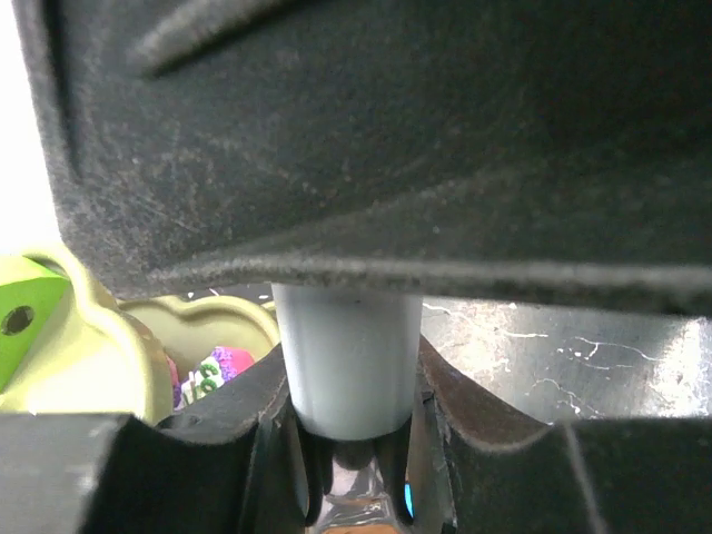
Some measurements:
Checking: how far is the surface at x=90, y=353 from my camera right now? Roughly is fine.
Depth: 0.24 m.
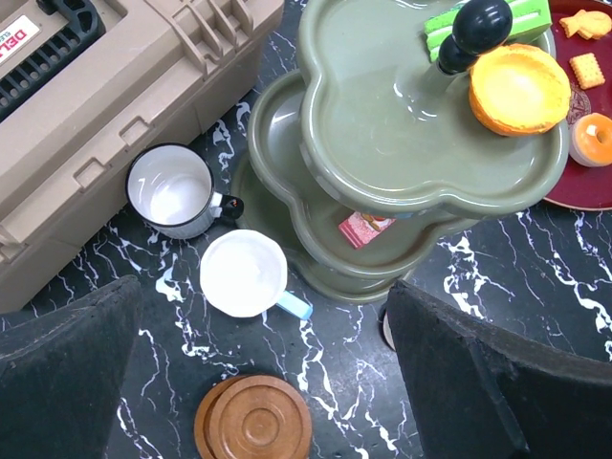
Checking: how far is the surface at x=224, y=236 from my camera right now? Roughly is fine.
Depth: 0.39 m.
